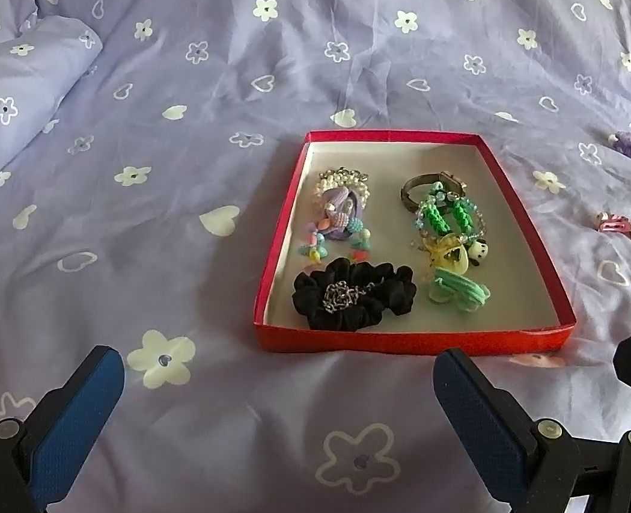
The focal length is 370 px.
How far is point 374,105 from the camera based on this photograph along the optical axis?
0.499 meters

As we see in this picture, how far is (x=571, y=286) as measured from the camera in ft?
0.821

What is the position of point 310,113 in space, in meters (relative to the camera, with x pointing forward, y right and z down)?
(0.493, -0.005, -0.200)

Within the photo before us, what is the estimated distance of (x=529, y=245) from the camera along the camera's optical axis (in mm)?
270

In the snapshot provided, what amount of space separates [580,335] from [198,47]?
25.67 inches

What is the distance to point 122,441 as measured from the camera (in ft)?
0.562

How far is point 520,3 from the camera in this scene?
492 millimetres

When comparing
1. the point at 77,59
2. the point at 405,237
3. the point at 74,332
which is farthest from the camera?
the point at 77,59

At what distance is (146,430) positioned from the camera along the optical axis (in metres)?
0.177

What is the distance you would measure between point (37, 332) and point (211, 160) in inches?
10.42

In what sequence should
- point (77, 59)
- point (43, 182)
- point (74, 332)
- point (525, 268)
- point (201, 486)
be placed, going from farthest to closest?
point (77, 59) > point (43, 182) > point (525, 268) > point (74, 332) > point (201, 486)

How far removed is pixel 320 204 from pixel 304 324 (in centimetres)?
13.2

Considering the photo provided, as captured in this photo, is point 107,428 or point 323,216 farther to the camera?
point 323,216

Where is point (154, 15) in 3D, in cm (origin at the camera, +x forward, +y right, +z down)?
(52.2, -28.2, -43.8)

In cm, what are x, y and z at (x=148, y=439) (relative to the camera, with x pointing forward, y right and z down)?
(17.4, -9.0, 10.4)

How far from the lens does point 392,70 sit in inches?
21.26

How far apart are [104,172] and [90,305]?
0.215 m

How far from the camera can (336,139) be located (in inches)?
16.84

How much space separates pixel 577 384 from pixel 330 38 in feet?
1.926

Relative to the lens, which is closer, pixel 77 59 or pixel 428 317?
pixel 428 317

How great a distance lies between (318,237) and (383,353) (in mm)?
123

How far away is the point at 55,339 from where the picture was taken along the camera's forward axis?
0.712ft

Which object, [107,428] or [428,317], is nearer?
[107,428]
